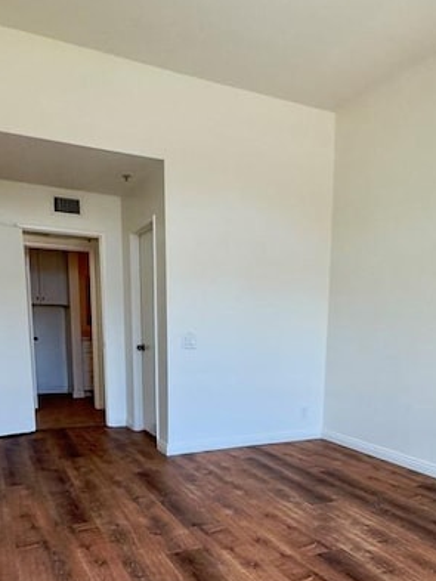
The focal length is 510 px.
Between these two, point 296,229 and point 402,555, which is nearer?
point 402,555

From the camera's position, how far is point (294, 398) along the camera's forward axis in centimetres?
494

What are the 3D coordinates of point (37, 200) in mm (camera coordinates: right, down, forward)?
(-1759, -779, 5599)

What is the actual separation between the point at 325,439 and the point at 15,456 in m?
2.92

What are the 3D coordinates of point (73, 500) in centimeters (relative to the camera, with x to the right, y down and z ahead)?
(-96, 140, 321)

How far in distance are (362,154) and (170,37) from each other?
182 cm

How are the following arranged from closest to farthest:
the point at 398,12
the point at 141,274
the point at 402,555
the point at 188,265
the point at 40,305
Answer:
the point at 402,555, the point at 398,12, the point at 188,265, the point at 141,274, the point at 40,305

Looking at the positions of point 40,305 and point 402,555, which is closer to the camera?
point 402,555

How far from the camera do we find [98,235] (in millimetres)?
5762

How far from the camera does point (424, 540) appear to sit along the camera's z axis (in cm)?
253

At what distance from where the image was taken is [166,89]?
4.56 meters

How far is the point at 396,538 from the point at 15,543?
2.11 metres

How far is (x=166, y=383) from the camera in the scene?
444cm

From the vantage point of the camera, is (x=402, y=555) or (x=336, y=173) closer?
(x=402, y=555)

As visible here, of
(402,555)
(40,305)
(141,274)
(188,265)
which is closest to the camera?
(402,555)

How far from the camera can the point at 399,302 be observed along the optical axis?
166 inches

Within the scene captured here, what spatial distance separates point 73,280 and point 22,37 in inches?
168

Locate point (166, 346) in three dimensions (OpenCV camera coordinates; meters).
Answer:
(-0.44, 0.53, 4.45)

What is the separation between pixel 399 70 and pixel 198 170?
1.73 meters

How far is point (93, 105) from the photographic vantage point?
4292 mm

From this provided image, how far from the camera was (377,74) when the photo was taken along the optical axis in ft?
14.8

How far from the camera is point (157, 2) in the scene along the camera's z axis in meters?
3.70

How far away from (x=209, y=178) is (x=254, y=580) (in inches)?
132
